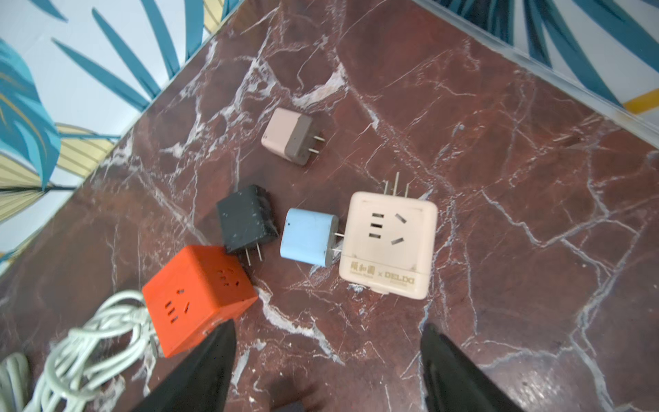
Input: Say the depth of the bench near (499, 160).
Output: 19.0 cm
Input: Between the blue plug near (308, 238) and the black plug near (246, 219), what's the distance?
Output: 6.5 cm
Input: If you stretched a string from the pink plug near (289, 137) straight to the orange cube socket near (199, 298), how long would it be?
Output: 14.9 cm
Input: I want to know how far the pink plug near (289, 137) is from the camera.
Output: 22.3 cm
